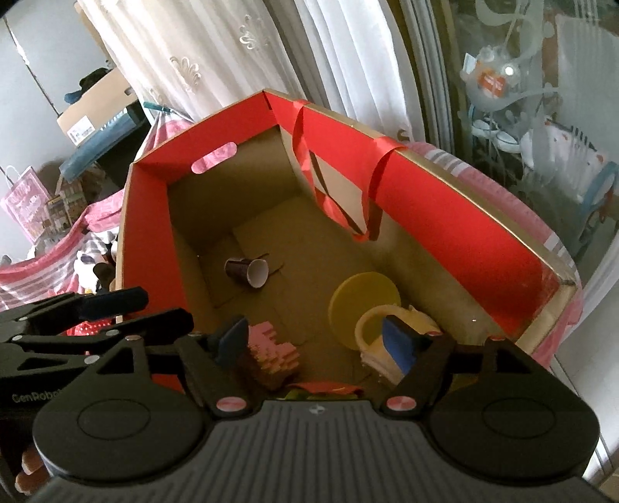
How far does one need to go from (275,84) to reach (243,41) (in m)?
0.128

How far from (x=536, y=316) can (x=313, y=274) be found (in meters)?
0.367

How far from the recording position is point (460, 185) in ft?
0.567

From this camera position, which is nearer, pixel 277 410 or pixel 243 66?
pixel 277 410

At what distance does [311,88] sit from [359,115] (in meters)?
0.142

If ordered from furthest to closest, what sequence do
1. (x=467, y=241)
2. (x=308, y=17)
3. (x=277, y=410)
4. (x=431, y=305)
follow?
(x=308, y=17), (x=431, y=305), (x=467, y=241), (x=277, y=410)

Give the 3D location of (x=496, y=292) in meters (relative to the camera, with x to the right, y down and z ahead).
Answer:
(0.118, 0.026, 0.166)

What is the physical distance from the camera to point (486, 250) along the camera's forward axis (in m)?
0.164

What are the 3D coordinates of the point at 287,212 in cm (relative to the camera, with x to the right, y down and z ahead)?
(-6.1, -8.2, 56.4)

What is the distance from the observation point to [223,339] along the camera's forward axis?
0.344 ft

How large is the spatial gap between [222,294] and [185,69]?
17.90 inches

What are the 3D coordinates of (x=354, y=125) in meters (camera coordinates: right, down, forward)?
(0.035, -0.124, 0.258)

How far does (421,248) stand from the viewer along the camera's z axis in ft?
0.823

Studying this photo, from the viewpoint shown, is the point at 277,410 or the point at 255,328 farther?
the point at 255,328

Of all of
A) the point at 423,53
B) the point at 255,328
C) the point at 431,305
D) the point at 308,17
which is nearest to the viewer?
the point at 431,305

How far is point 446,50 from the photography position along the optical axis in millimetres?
598

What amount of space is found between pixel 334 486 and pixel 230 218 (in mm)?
554

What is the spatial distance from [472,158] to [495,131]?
0.171 m

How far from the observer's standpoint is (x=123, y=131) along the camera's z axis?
1.890 feet

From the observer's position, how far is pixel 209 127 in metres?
0.415

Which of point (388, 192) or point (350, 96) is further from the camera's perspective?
point (350, 96)

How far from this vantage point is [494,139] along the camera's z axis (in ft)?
2.156

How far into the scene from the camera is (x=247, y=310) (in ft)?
1.486
